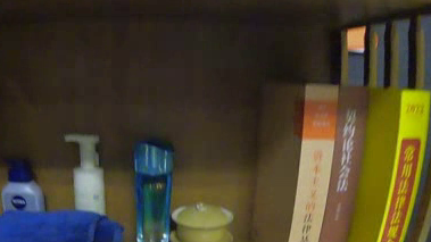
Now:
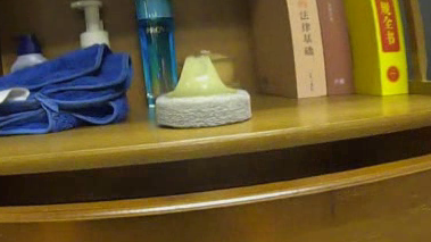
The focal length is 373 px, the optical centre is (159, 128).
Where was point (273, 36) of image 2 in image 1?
[272, 211]
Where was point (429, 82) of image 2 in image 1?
out of view
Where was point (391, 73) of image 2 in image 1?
out of view
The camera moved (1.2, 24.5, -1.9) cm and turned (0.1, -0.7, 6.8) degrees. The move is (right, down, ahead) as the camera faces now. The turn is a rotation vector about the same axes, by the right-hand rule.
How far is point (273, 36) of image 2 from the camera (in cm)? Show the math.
Match in image 1: (272, 211)
Lens distortion: too large to triangulate
Estimated depth ≈ 46.9 cm
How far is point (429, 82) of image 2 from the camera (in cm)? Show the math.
Match in image 1: out of view, so can't triangulate
Estimated depth ≈ 31.4 cm
